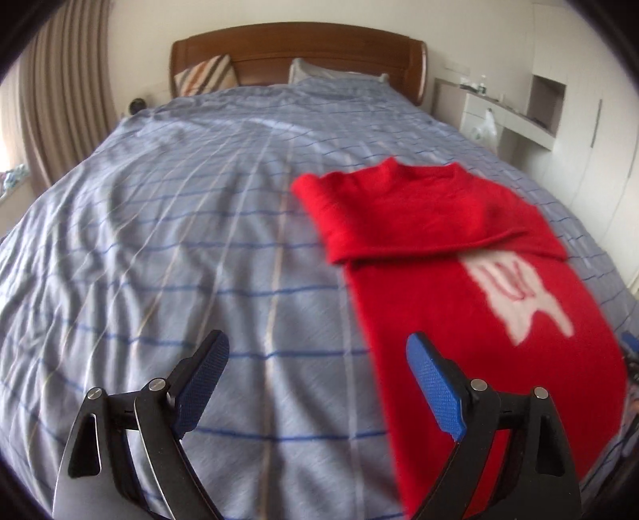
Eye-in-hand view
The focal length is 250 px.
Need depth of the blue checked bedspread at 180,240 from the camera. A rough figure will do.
roughly 21 centimeters
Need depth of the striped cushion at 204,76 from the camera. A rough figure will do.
roughly 109 centimeters
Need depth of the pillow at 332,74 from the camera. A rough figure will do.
roughly 116 centimeters
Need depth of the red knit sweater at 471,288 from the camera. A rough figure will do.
roughly 18 centimeters
